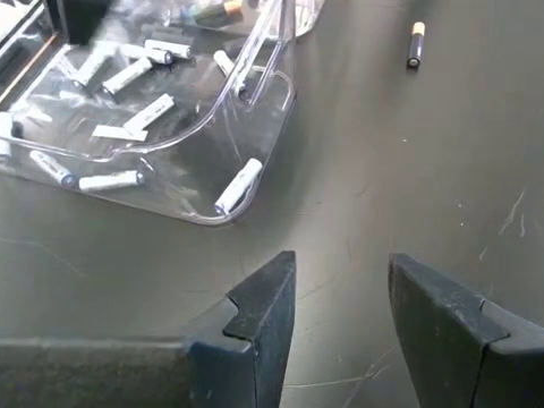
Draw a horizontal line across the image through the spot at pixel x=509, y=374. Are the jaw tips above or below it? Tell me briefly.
The jaw tips appear above the spot at pixel x=509, y=374 in the image.

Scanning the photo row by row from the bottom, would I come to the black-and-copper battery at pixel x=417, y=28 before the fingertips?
No.

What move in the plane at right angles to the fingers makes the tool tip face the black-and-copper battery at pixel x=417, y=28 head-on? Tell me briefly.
8.3cm right and 9.4cm up.

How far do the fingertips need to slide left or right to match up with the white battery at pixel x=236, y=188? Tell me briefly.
From here, 6.1cm left.

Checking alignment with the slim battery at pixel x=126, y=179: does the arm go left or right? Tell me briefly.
Going by the photo, left.

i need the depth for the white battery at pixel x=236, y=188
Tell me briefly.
It's 25.5cm away.

